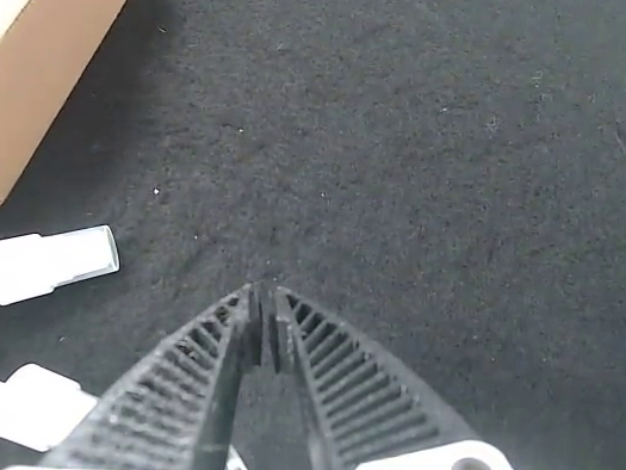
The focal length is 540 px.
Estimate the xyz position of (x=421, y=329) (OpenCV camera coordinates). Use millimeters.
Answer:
(45, 40, 226)

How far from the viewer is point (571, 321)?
0.23 m

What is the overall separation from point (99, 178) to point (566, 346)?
22.2cm

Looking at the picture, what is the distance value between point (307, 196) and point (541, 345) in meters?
0.12

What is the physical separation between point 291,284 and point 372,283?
3.5 centimetres

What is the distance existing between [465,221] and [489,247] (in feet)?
0.05

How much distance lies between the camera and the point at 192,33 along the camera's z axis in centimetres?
30.1

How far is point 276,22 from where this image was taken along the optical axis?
1.005ft

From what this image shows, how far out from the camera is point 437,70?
0.959 feet

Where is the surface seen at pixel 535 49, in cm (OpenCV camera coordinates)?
(12.4, -10.3, 30.1)

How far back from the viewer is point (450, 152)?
0.27 meters

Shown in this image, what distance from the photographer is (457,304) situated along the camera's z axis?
0.23 metres

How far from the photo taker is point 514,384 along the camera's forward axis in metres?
0.22

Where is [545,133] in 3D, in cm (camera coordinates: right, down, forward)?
(11.8, -5.2, 27.5)

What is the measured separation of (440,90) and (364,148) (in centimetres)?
5.7

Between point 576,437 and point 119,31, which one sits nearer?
point 576,437

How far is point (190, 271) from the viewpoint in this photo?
0.23 m

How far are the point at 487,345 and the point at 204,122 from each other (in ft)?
0.56

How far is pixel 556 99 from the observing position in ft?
0.94
